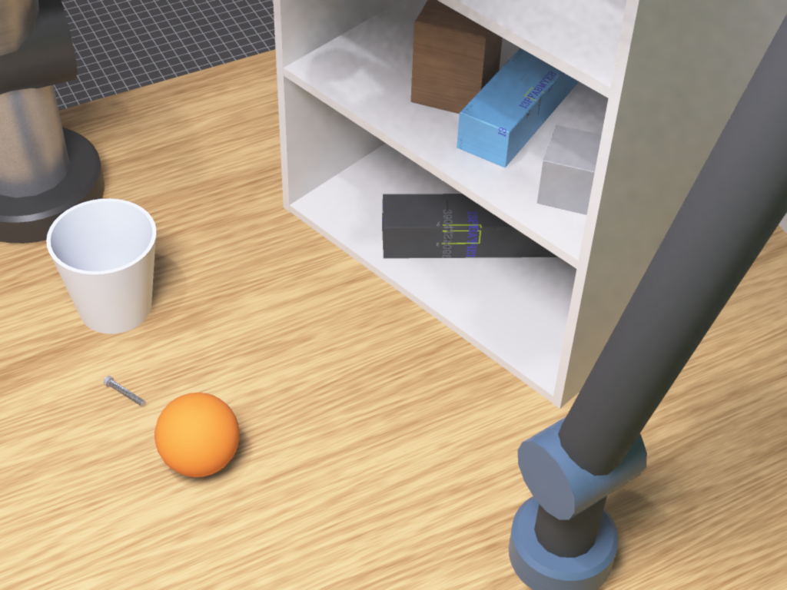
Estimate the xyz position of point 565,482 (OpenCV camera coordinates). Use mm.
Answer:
(115, 126, 871)

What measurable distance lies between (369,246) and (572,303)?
0.265 meters

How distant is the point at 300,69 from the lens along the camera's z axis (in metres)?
1.129

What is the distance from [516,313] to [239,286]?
0.830 feet

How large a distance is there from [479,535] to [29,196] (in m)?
0.532

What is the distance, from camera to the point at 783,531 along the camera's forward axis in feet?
3.351

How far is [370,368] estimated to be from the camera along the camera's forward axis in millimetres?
1124

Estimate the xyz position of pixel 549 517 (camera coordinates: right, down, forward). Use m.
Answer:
(0.112, 0.161, 0.936)

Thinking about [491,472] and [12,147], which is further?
[12,147]

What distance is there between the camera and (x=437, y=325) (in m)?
1.160

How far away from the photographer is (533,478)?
908mm

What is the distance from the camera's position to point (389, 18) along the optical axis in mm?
1185

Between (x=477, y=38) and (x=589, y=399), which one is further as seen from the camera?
(x=477, y=38)

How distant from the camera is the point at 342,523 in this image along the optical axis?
1016mm

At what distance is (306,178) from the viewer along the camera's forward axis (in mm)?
1246

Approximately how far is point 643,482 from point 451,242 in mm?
287

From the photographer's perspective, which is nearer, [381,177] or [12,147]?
[12,147]
